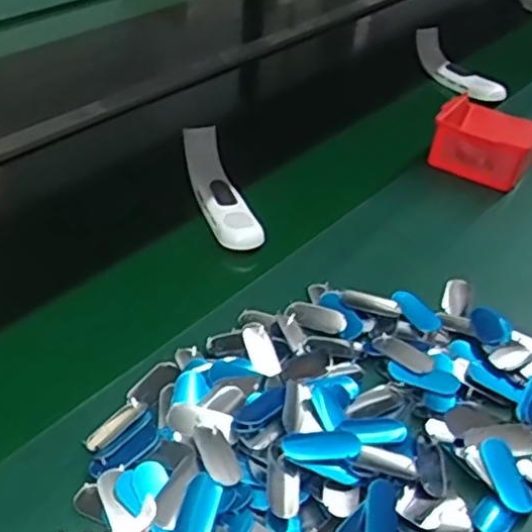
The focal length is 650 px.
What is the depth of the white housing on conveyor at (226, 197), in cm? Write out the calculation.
Edges: (189, 128), (248, 251)
True size ≈ 16.2 cm
Size in the image = √((248 - 189)² + (251 - 128)²) = 136 px
Distance = focal length × true size / size in the image = 650 × 16.2 / 136 = 77.4 cm
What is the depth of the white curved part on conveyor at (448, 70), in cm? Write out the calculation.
Edges: (417, 29), (501, 103)
True size ≈ 18.7 cm
Size in the image = √((501 - 417)² + (103 - 29)²) = 112 px
Distance = focal length × true size / size in the image = 650 × 18.7 / 112 = 108.5 cm
